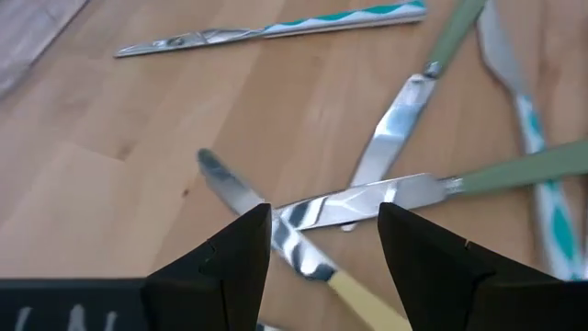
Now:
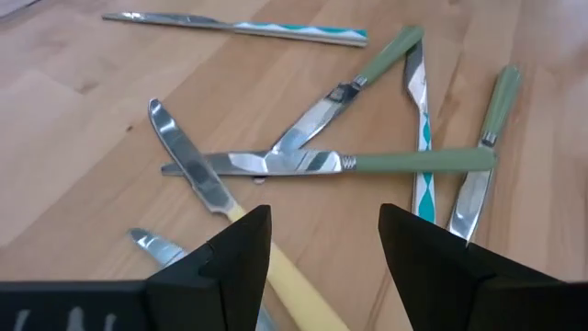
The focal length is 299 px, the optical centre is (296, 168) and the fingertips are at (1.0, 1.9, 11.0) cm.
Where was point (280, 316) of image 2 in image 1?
out of view
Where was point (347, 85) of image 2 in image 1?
[420, 77]
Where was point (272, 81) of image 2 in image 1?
[327, 93]
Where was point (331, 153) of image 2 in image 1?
[423, 177]
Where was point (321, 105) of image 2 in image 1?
[393, 111]
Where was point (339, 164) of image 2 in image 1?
[439, 190]
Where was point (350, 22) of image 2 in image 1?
out of view
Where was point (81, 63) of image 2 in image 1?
[109, 122]
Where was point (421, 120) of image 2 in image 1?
[520, 107]
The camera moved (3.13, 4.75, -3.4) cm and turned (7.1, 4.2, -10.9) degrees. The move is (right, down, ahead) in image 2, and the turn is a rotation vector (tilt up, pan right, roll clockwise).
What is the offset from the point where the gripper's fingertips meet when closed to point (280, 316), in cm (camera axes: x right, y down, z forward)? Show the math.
In image 1: out of view, so can't triangulate
Depth: about 15.4 cm
Right of the camera = (x - centre x) * depth / focal length = (280 - 296) * 15.4 / 299 = -0.8 cm
Down from the camera = (y - centre y) * depth / focal length = (316 - 168) * 15.4 / 299 = 7.6 cm
From the fingertips = (right, down, depth) - fingertips = (-0.8, 7.6, 15.4) - (1.0, 1.9, 11.0) = (-1.8, 5.7, 4.4) cm
Between the fingers? no
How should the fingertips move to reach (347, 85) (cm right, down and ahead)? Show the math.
In image 1: (420, 77)
Lens distortion: small
Without the rotation = (420, 77) rotated by (-7.1, -4.2, 10.9) degrees = (403, 139)
Disparity in x = 403 - 347 = 56 px
Pixels from centre = 403 - 296 = 107 px
Depth = (focal length * move right - pixels from centre * move ahead) / disparity = (299 * 3.13 - 107 * (-3.4)) / 56 = (935.87 - (-363.8)) / 56 = 1299.67 / 56 = 23.2 cm
Right of the camera = (x - centre x) * depth / focal length = (347 - 296) * 23.2 / 299 = 4.0 cm
Down from the camera = (y - centre y) * depth / focal length = (85 - 168) * 23.2 / 299 = -6.4 cm
From the fingertips = (right, down, depth) - fingertips = (4.0, -6.4, 23.2) - (1.0, 1.9, 11.0) = (3.0, -8.3, 12.2) cm
Between the fingers? no
